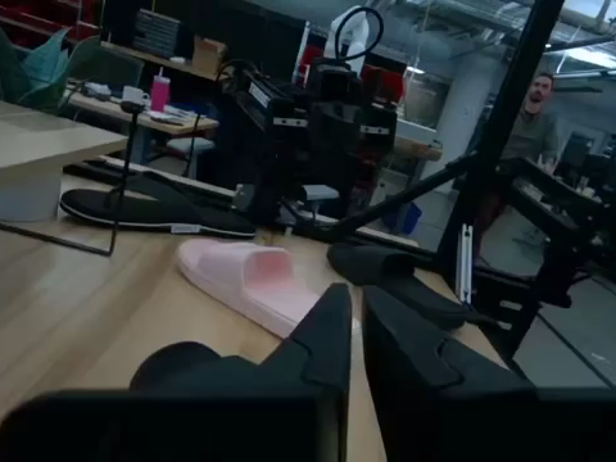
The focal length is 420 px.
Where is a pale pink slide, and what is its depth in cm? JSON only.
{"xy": [241, 271], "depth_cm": 46.3}
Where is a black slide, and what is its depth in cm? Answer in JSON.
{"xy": [372, 265], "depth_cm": 65.4}
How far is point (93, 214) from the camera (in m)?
0.56
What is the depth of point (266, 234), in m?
0.74
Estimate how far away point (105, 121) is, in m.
1.99
